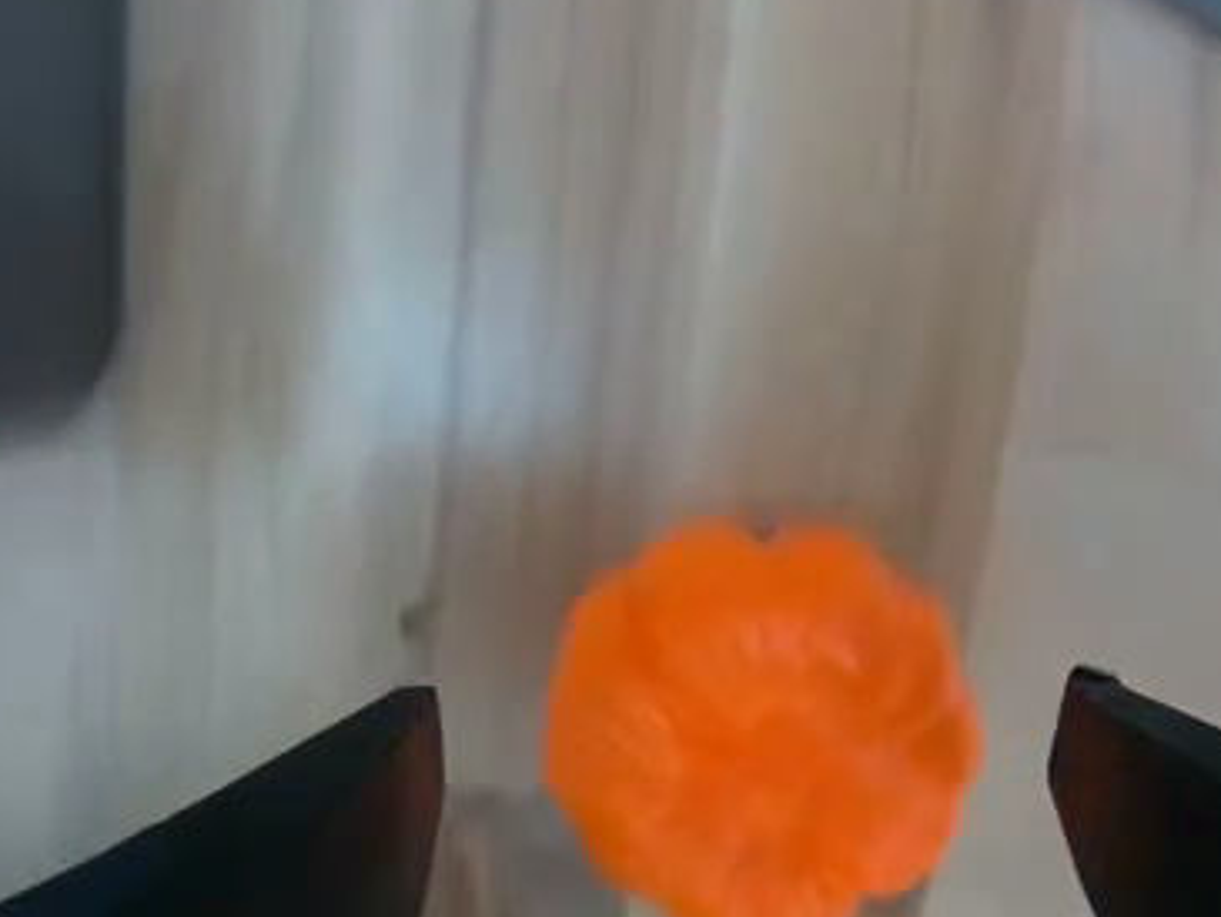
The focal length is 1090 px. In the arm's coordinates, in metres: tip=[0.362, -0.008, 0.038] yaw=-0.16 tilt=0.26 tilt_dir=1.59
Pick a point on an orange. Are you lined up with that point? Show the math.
Orange: at (767, 731)
Going straight down, the gripper lands at: (738, 714)
Offset right in the image ≈ 0.003 m
Offset up in the image ≈ -0.001 m
Image right, in the arm's axes = (cos(yaw), sin(yaw)) = (cos(-0.16), sin(-0.16)) = (0.987, -0.159)
Image up, in the arm's axes = (-sin(yaw), cos(yaw)) = (0.159, 0.987)
Move = offset right × image right + offset up × image up = 0.003 × (0.987, -0.159) + (-0.001) × (0.159, 0.987) = (0.003, -0.001) m
Target = tip + move = (0.362, -0.008) + (0.003, -0.001) = (0.365, -0.009) m
Distance to move = √(0.003² + (-0.001)²) = 0.003 m
Lined up (within 0.02 m)? 0.003 < 0.02, so yes
